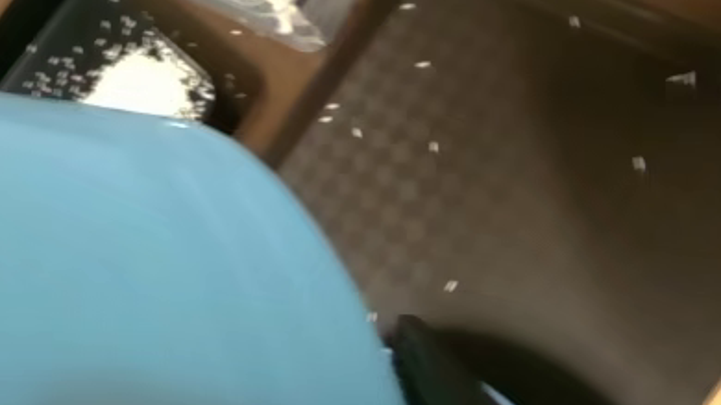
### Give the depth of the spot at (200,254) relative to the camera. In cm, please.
I'd say 7.8 cm.

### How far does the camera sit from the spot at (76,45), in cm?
The camera is 50.4 cm from the spot at (76,45).

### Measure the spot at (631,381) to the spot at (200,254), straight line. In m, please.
Roughly 0.286 m in a straight line.

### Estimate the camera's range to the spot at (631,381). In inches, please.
Around 12.2 in.

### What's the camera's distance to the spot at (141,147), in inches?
3.3 in or so.

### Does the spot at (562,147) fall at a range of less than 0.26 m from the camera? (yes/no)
no

